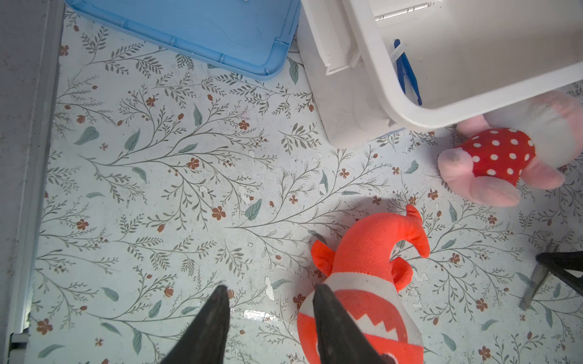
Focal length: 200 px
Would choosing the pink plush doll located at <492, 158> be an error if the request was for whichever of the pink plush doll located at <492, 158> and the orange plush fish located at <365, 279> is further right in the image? no
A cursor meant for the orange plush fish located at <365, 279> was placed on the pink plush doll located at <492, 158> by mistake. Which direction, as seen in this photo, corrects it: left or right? left
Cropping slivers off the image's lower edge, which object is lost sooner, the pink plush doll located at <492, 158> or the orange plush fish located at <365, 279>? the orange plush fish
